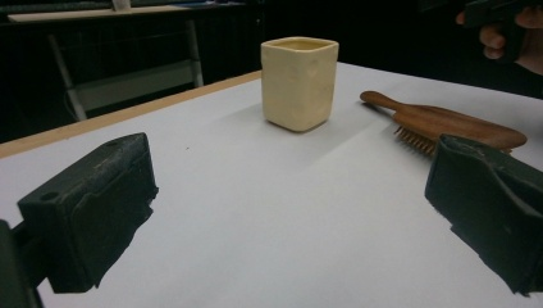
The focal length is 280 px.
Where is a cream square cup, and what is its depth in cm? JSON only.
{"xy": [299, 58], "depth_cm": 32.5}
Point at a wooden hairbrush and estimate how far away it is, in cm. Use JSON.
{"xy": [424, 121], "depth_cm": 32.8}
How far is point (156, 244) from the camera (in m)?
0.222
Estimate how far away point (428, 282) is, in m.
0.193
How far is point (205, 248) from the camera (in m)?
0.219
